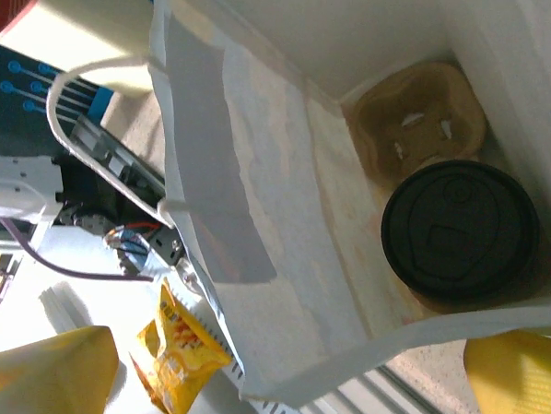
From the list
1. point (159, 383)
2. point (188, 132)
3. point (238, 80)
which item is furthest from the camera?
point (159, 383)

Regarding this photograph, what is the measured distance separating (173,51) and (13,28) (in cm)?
40.8

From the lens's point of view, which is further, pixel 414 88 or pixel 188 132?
pixel 414 88

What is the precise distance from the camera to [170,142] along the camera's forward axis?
0.163 m

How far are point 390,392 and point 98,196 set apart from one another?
1.250 ft

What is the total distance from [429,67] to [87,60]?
18.25 inches

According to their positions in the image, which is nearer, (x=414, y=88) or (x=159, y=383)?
(x=414, y=88)

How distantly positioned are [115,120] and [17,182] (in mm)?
302

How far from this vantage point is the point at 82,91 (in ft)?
2.306

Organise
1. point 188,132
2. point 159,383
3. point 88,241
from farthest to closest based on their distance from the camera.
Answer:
point 88,241 > point 159,383 > point 188,132

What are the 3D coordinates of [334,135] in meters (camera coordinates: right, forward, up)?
(0.050, 0.304, 0.061)

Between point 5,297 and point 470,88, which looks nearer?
point 470,88

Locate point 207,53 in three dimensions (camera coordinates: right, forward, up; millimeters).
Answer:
(-36, 194, 82)

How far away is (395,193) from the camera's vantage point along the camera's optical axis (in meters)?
0.232

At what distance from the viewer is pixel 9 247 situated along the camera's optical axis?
0.672 metres

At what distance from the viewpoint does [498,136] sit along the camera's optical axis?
27.7 cm

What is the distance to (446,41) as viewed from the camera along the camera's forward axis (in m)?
0.279

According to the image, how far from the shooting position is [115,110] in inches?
25.73

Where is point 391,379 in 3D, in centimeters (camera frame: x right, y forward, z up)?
(10.7, 32.8, -16.0)

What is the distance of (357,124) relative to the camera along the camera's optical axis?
1.087 ft

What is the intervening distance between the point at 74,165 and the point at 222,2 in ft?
1.014

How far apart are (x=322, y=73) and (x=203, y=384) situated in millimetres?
368

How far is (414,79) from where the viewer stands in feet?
1.019
